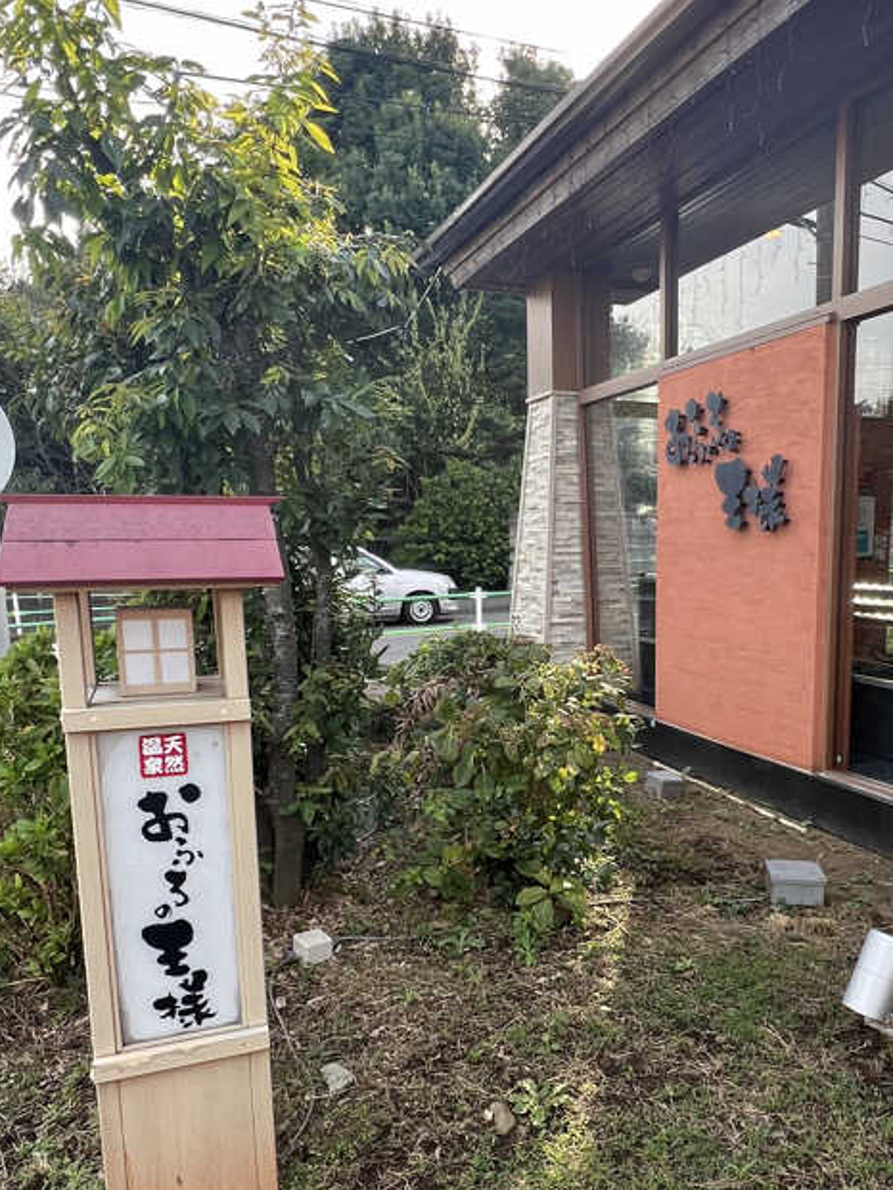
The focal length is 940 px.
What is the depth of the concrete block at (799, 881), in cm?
403.5
